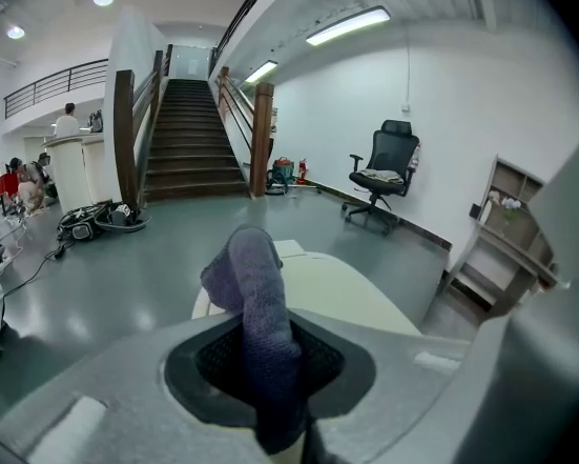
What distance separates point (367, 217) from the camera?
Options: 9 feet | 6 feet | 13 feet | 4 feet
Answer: 6 feet
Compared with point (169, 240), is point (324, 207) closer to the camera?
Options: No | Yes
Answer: No
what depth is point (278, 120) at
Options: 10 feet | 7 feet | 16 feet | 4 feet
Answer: 10 feet
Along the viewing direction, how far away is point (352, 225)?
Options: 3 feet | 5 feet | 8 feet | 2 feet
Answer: 5 feet
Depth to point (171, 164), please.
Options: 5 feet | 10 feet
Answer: 5 feet
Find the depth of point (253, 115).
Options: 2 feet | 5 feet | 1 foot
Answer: 5 feet
